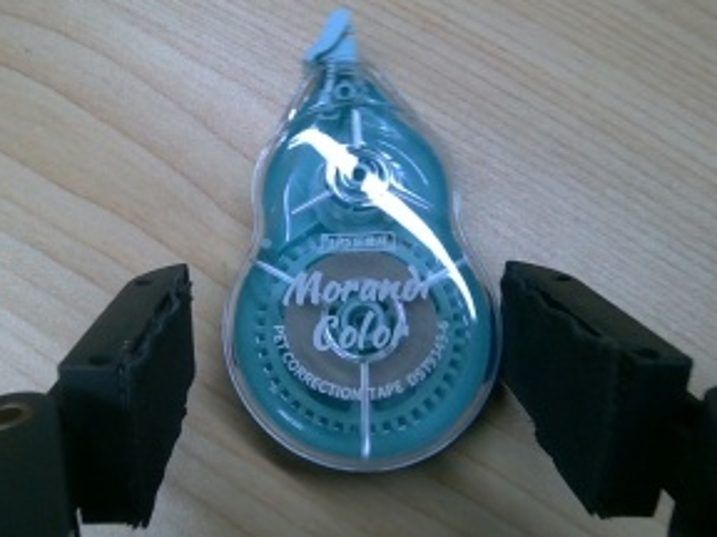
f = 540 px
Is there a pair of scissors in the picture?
No, there are no scissors in the picture.
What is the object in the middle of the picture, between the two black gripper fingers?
It is a teal correction tape dispenser.
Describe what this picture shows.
A teal correction tape dispenser with a clear cover and a light blue tip lies on a light wood-grain surface between two black gripper fingers.
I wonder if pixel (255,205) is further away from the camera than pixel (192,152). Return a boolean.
false
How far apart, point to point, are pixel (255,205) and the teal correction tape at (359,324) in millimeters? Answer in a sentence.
As the crow flies, pixel (255,205) to the teal correction tape at (359,324) is 27mm.
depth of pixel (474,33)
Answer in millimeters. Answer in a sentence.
Along the camera's viewing axis, pixel (474,33) is 133mm out.
